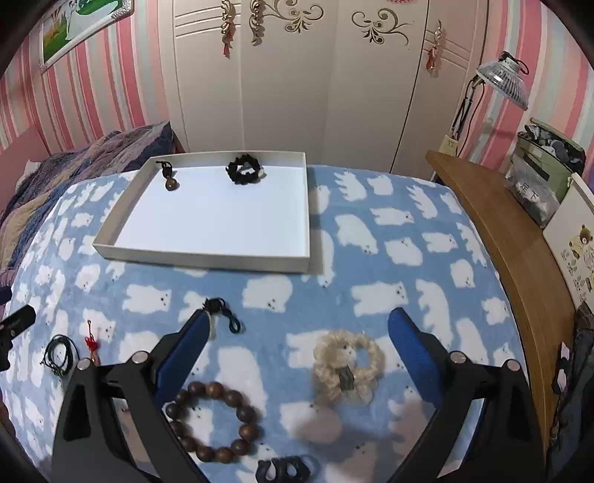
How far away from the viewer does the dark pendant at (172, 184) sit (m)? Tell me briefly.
Estimated at 0.367m.
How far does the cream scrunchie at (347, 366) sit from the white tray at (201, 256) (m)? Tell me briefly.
0.206m
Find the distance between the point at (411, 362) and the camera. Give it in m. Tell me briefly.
Around 0.080m.
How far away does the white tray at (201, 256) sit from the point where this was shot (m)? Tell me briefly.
About 0.257m from the camera.
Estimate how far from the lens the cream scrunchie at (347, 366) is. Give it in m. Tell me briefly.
The camera is 0.204m from the cream scrunchie at (347, 366).
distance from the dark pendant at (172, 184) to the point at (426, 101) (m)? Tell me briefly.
They're about 1.171m apart.
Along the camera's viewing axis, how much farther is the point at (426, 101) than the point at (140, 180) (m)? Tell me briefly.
0.481m, approximately.
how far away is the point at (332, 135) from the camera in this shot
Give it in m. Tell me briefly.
It's about 1.048m away.
